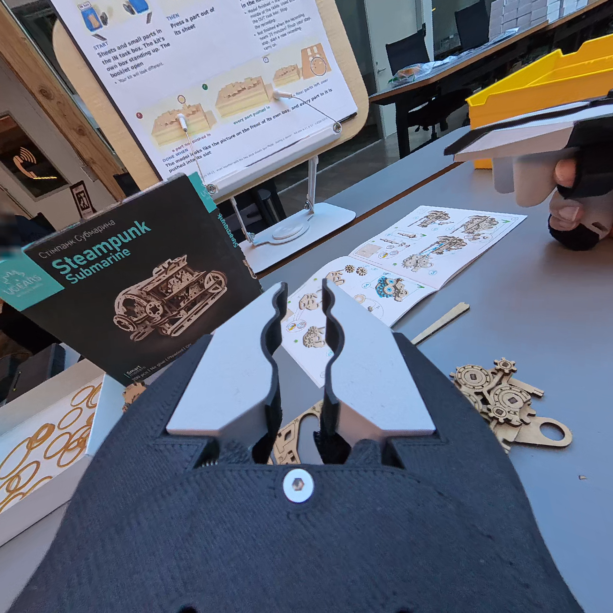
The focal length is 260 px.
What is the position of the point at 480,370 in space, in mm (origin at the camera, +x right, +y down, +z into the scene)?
(117, 43, 173)

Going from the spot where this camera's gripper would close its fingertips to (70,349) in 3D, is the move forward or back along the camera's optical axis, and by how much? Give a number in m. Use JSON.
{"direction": "forward", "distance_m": 0.294}

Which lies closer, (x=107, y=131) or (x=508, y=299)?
(x=508, y=299)

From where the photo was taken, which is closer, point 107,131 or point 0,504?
point 0,504

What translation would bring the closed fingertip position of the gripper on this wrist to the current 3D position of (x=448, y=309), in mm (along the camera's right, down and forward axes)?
(130, 17, 83)

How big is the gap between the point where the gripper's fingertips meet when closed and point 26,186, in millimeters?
4671

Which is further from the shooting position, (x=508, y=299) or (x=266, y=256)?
(x=266, y=256)

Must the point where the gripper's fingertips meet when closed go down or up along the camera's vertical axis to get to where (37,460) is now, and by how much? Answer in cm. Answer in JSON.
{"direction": "down", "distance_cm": 17.6}

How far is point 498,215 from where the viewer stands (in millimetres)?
313

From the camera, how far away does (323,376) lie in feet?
0.742

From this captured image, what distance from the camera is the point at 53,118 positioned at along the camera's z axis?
1794 millimetres

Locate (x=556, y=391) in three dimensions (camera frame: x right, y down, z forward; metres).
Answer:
(0.155, 0.053, 0.159)

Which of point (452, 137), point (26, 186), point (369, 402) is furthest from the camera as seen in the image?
point (26, 186)

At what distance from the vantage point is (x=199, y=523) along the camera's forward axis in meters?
0.045

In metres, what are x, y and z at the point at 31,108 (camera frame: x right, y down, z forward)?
(-2.962, -2.137, 2.769)

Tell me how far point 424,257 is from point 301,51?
31.6 cm

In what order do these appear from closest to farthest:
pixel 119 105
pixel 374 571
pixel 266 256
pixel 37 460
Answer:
pixel 374 571
pixel 37 460
pixel 119 105
pixel 266 256

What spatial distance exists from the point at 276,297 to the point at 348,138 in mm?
367

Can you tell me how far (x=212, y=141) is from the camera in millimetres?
328

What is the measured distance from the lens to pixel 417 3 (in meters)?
3.696

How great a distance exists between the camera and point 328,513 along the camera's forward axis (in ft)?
0.153

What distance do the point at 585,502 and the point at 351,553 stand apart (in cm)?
15.8

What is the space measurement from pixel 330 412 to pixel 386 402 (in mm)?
16

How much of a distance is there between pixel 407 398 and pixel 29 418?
18.81 inches

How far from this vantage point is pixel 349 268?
32.8cm

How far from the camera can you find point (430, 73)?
5.966ft

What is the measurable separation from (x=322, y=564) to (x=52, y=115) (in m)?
2.834
